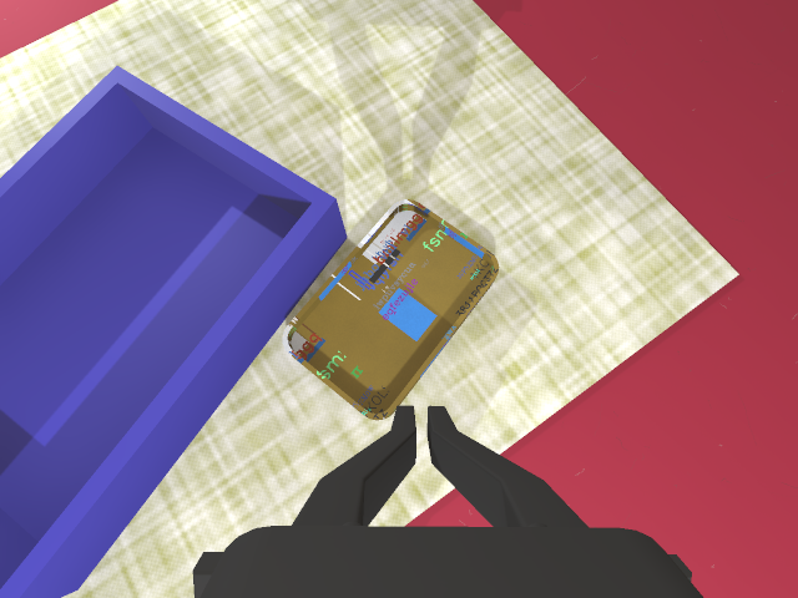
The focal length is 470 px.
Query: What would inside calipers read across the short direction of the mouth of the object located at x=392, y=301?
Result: 64 mm
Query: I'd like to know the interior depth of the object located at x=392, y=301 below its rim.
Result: 8 mm
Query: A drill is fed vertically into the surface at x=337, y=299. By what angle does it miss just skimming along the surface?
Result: 90°
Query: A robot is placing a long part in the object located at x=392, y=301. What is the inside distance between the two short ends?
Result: 101 mm
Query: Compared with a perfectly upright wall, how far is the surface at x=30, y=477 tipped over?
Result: 90°
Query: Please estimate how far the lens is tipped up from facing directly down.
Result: 17°
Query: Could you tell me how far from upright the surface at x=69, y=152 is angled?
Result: 0°
